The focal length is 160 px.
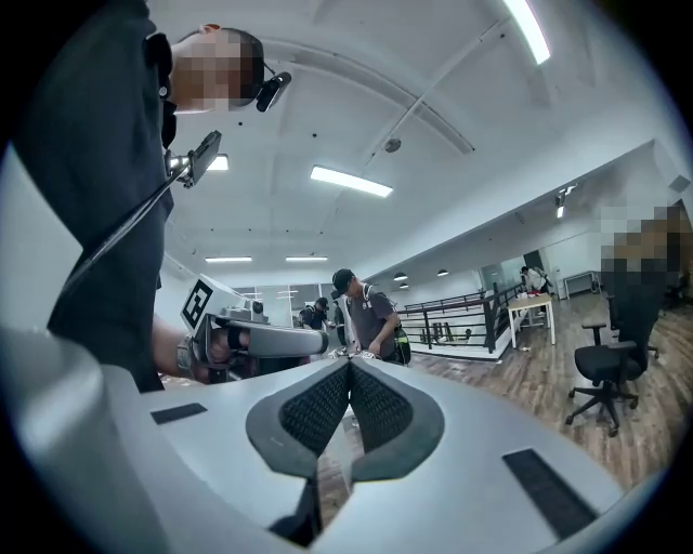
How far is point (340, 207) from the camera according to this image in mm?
3716

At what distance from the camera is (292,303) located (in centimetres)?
502.5

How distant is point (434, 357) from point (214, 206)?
5.556 meters

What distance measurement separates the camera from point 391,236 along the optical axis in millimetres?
4032

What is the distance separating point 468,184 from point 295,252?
5.048 metres

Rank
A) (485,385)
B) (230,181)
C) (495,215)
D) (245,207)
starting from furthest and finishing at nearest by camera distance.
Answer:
(245,207) > (230,181) > (495,215) > (485,385)

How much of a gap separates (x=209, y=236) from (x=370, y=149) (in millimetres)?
4621

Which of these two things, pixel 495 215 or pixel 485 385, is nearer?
pixel 485 385

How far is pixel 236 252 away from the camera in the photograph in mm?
4454

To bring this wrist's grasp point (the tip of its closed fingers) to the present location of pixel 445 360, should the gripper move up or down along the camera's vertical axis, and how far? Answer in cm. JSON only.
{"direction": "down", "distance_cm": 146.2}

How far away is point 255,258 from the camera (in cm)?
483.2

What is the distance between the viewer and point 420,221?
3.202m

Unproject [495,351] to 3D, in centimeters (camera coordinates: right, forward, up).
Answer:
(238.7, 201.7, -120.9)

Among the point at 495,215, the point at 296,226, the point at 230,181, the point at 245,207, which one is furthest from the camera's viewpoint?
the point at 296,226

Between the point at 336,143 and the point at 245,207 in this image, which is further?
the point at 245,207

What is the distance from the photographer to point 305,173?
260.4 cm

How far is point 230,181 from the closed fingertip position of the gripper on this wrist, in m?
3.587

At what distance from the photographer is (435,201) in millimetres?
2816

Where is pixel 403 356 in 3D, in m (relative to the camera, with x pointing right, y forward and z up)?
(0.564, 1.585, -0.836)

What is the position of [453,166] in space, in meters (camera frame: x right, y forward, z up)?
(1.878, 2.339, 2.033)

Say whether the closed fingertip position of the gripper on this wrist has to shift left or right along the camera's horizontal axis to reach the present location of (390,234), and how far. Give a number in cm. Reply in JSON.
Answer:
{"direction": "right", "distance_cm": 104.4}

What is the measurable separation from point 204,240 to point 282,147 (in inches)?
150.16

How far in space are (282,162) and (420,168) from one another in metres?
2.511

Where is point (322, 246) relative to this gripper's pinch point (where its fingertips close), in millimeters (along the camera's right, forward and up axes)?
(-975, 5567, 1167)

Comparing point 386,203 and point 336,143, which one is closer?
point 336,143

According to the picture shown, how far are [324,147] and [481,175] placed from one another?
8.421 ft

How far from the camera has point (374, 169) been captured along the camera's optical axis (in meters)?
2.682
